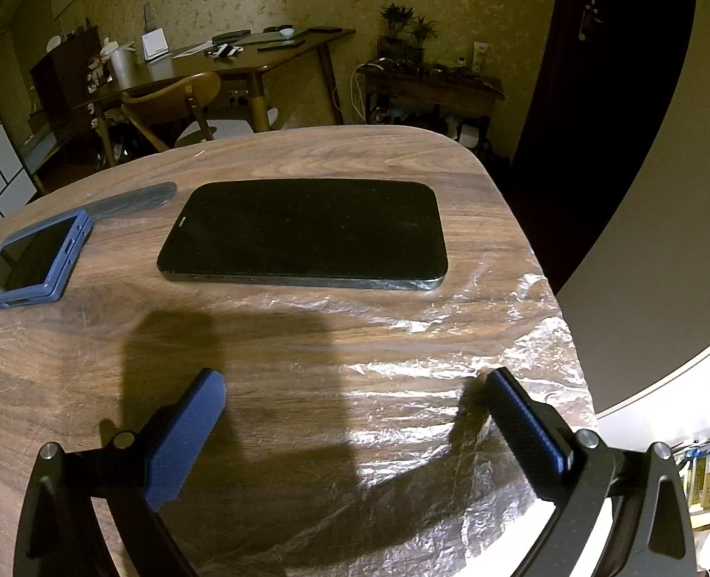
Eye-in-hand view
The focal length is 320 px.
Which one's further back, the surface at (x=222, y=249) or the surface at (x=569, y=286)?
Ranking the surface at (x=222, y=249) and the surface at (x=569, y=286) by depth, the farther comes out as the surface at (x=569, y=286).

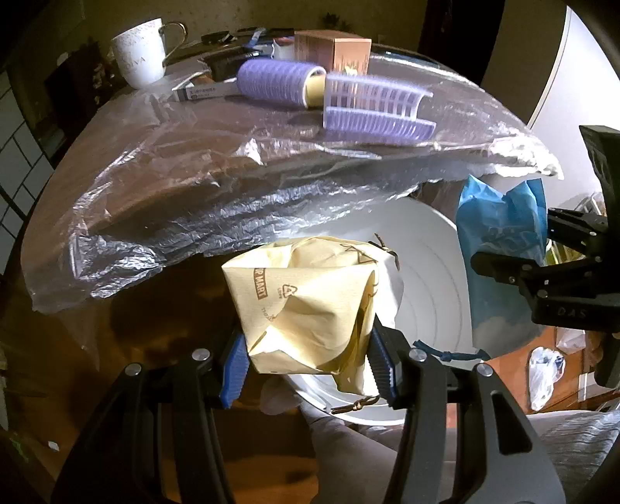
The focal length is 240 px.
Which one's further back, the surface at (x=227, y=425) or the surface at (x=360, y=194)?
Ranking the surface at (x=227, y=425) and the surface at (x=360, y=194) by depth, the farther comes out as the surface at (x=227, y=425).

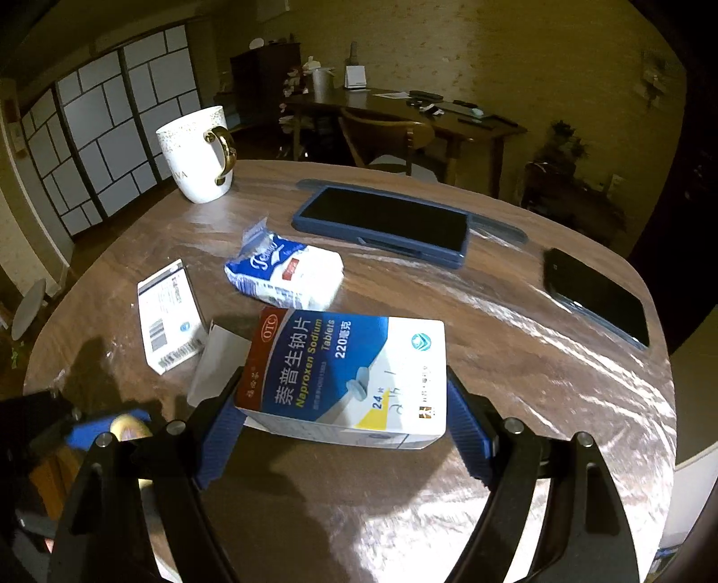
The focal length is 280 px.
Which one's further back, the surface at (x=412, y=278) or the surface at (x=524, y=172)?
Ranking the surface at (x=412, y=278) and the surface at (x=524, y=172) by depth, the farther comes out as the surface at (x=524, y=172).

